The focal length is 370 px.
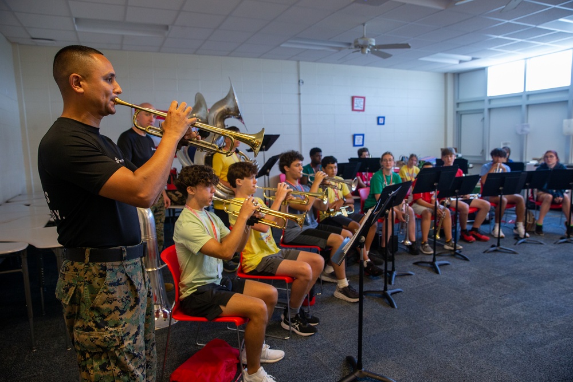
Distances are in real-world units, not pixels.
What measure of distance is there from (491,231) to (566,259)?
1358 mm

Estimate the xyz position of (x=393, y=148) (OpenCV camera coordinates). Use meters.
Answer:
(2.66, -1.07, 9.11)

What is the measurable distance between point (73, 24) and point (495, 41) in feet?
22.4

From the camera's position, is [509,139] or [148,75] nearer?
[148,75]

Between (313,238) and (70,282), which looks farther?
(313,238)

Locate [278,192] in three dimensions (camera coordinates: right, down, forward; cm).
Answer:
(-6, 1, 292)

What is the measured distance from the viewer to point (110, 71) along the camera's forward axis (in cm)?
136

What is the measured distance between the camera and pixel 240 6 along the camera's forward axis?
176 inches

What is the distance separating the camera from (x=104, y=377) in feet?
4.42

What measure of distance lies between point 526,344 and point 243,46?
576cm

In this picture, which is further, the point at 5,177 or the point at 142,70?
the point at 142,70

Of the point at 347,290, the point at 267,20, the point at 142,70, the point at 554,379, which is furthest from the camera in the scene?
the point at 142,70

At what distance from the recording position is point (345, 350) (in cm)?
259

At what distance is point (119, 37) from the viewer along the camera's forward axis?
5500 millimetres

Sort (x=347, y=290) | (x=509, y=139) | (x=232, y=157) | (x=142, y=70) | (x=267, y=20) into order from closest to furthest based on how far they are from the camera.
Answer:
1. (x=347, y=290)
2. (x=232, y=157)
3. (x=267, y=20)
4. (x=142, y=70)
5. (x=509, y=139)

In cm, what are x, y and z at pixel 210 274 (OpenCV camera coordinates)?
(-49, 53, 235)

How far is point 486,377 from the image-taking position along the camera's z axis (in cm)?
226

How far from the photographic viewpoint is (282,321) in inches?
117

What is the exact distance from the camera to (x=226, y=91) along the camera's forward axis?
281 inches

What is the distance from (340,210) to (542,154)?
6517 mm

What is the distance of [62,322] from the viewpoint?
10.2 ft

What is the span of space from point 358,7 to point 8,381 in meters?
5.00

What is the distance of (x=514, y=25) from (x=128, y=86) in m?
6.33
